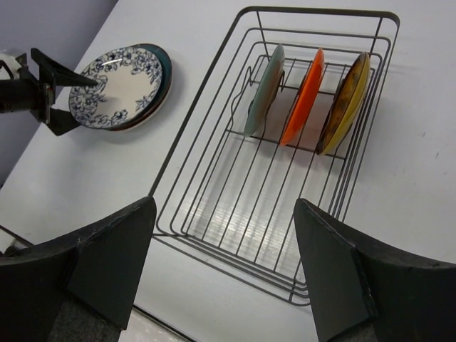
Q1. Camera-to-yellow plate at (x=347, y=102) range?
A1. 35.8 cm

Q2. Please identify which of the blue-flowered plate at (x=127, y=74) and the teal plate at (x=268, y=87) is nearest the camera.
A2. the teal plate

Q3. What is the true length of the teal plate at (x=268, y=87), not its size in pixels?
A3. 13.2 cm

